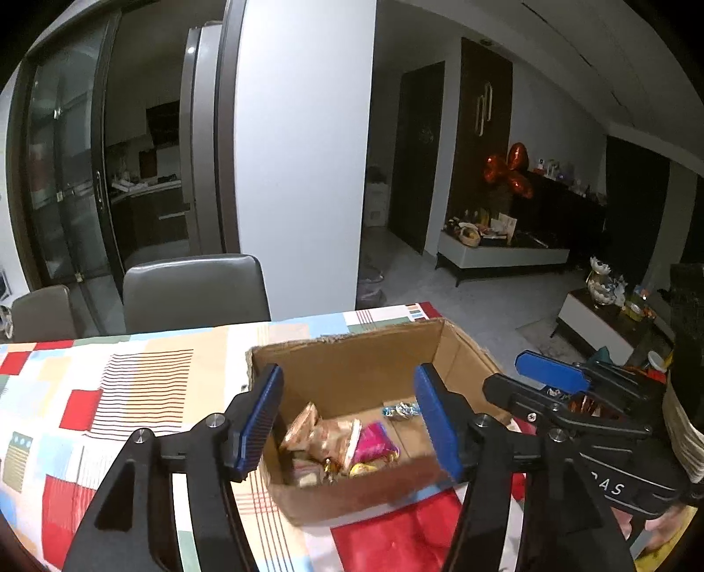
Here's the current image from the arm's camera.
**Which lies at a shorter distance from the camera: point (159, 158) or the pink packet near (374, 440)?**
pink packet near (374, 440)

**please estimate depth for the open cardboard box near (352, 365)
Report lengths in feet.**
1.0

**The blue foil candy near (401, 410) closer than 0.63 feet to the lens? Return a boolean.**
False

